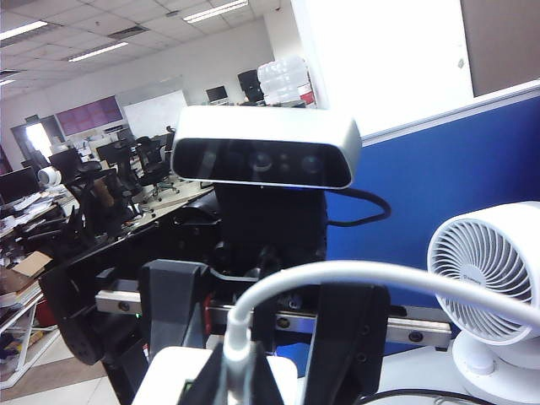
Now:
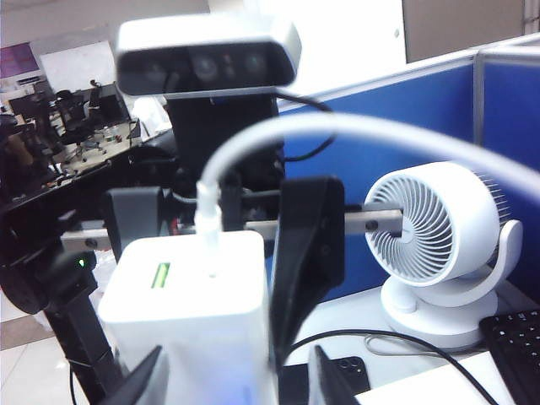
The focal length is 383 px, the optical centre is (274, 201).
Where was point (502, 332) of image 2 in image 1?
out of view
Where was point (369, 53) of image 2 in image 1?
[434, 85]
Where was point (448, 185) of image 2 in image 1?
[523, 230]
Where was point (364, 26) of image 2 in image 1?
[427, 59]
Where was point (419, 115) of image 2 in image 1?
[487, 152]
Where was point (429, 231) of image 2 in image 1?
[504, 283]
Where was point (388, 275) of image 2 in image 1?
[459, 329]
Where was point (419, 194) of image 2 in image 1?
[489, 240]
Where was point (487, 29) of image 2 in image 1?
out of view
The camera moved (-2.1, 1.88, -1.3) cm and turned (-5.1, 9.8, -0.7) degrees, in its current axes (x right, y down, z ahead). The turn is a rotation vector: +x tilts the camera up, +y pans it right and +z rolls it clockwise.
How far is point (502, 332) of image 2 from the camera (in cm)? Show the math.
In image 1: out of view, so can't triangulate
Depth by eye ≈ 59.8 cm
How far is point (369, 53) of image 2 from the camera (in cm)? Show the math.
In image 1: (434, 85)
Lens distortion: small
Without the rotation = (434, 85) rotated by (5.1, -9.8, 0.7) degrees = (367, 56)
Shift in y = 56 - 53 = 3 px, too small to triangulate
Depth by eye ≈ 199.7 cm
